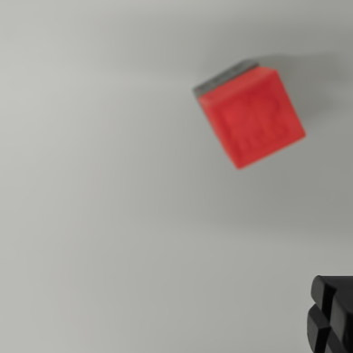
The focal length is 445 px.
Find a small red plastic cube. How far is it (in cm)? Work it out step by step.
Position in the image: (252, 118)
Opposite edges: (212, 129), (287, 92)
Span in pixels = √((287 - 212)² + (129 - 92)²) = 84 px
Actual span ≈ 6.0 cm
Distance = focal length × actual span / span in pixels = 445 × 6.0 / 84 = 31.8 cm
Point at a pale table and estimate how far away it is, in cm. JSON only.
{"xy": [23, 127], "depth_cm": 44.2}
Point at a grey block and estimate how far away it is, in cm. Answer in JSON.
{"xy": [228, 78], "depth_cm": 37.7}
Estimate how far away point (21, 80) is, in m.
0.432
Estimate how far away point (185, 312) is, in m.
0.484
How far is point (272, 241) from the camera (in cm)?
46.3
